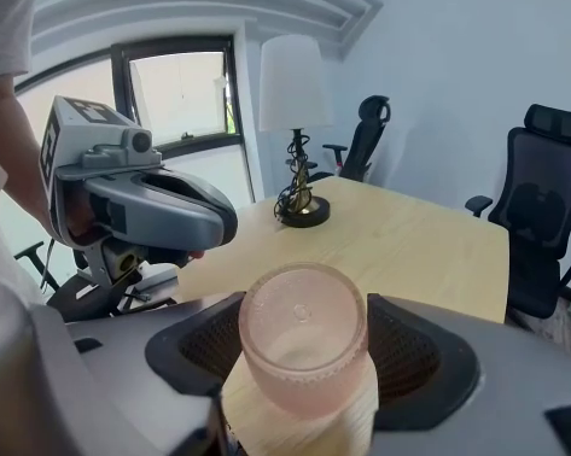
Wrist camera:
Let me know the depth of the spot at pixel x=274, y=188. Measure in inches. approx. 61.0 inches
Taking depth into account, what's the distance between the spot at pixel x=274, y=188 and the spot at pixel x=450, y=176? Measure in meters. approx. 1.406 meters
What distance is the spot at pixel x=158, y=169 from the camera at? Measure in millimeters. approx. 160 millimeters
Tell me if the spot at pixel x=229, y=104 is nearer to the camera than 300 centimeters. yes
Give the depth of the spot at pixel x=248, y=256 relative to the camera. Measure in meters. approx. 0.353 meters
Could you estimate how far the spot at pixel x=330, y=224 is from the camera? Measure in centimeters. approx. 40.5 centimeters
